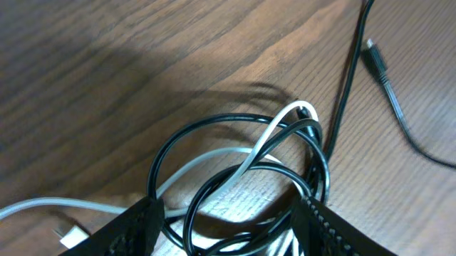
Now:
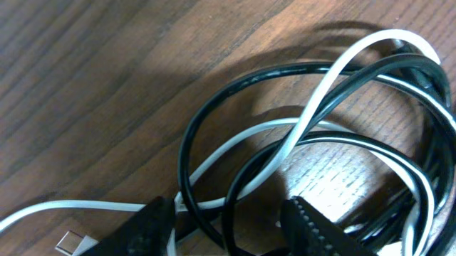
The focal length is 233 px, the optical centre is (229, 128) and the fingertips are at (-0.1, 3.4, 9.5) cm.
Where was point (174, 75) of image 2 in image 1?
[150, 112]
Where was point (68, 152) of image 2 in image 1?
[57, 163]
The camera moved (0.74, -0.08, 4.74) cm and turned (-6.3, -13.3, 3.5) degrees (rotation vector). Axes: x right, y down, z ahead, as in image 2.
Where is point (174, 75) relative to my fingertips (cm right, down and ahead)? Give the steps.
Match in image 1: (150, 112)
Lens distortion: small
Without the rotation = (150, 112) rotated by (6.3, 13.3, -3.5) degrees = (205, 90)
Parallax in x = 205 - 174 = 31 px
Pixels from centre = 205 - 229 = -24 px
Depth = (focal length * move right - pixels from centre * move ahead) / parallax = (233 * 0.74 - (-24) * 4.74) / 31 = (172.42 - (-113.76)) / 31 = 286.18 / 31 = 9.2 cm
Right of the camera = (x - centre x) * depth / focal length = (174 - 229) * 9.2 / 233 = -2.2 cm
Down from the camera = (y - centre y) * depth / focal length = (75 - 128) * 9.2 / 233 = -2.1 cm
Offset = (right, down, depth) - fingertips = (-2.2, -2.1, 9.2) - (-0.1, 3.4, 9.5) = (-2.1, -5.5, -0.3) cm
If I closed now, would that point be between the fingertips? no
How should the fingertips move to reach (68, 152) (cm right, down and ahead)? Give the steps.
Match in image 1: (57, 163)
Lens distortion: small
Without the rotation = (57, 163) rotated by (6.3, 13.3, -3.5) degrees = (132, 142)
Parallax in x = 132 - 68 = 64 px
Pixels from centre = 132 - 229 = -97 px
Depth = (focal length * move right - pixels from centre * move ahead) / parallax = (233 * 0.74 - (-97) * 4.74) / 64 = (172.42 - (-459.78)) / 64 = 632.2 / 64 = 9.9 cm
Right of the camera ~ -7.0 cm
Down from the camera ~ 1.0 cm
Offset = (right, down, depth) - fingertips = (-7.0, 1.0, 9.9) - (-0.1, 3.4, 9.5) = (-6.9, -2.4, 0.4) cm
If I closed now, would that point be between the fingertips? no
